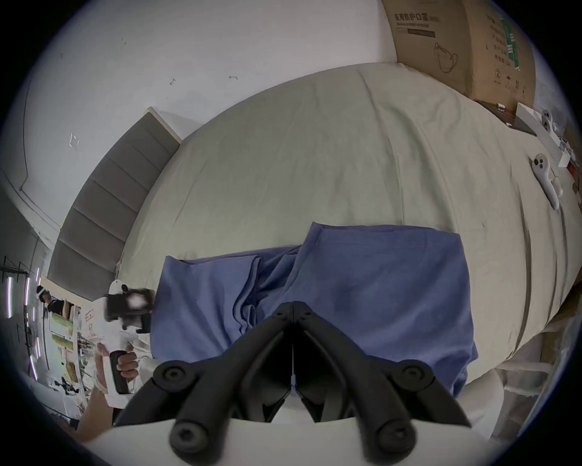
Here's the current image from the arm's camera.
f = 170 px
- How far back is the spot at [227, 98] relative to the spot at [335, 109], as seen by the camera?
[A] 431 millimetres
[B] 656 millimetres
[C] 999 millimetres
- A
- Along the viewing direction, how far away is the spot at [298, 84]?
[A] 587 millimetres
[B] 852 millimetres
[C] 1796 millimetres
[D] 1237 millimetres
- A
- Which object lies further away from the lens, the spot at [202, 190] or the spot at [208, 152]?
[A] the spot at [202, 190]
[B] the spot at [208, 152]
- B
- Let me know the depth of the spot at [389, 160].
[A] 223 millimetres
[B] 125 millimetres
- A
